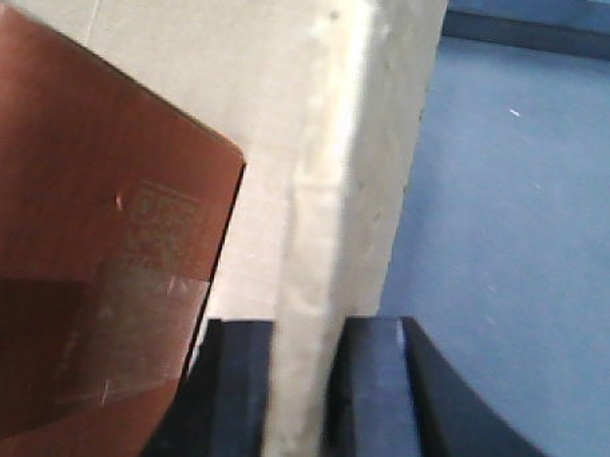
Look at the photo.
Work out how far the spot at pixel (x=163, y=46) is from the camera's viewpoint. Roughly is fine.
11 inches
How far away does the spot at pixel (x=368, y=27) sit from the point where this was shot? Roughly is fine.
3 inches
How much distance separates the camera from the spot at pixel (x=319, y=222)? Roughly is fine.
3 inches
